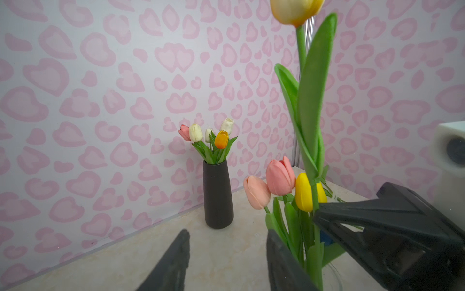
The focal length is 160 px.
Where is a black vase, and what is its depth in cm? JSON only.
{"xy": [217, 185], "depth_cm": 47.9}
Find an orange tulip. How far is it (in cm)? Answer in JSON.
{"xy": [221, 138], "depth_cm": 38.7}
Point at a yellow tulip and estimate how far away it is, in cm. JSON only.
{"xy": [304, 201], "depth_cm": 19.1}
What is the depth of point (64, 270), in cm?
42.6
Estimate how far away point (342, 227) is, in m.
0.15
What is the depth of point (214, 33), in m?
0.55
